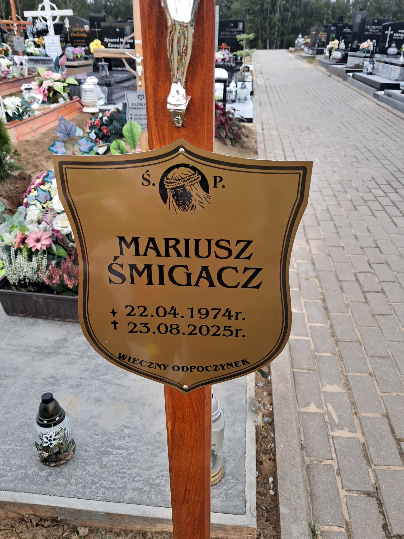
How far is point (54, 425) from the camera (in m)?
1.227
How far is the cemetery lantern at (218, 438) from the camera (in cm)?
120.5
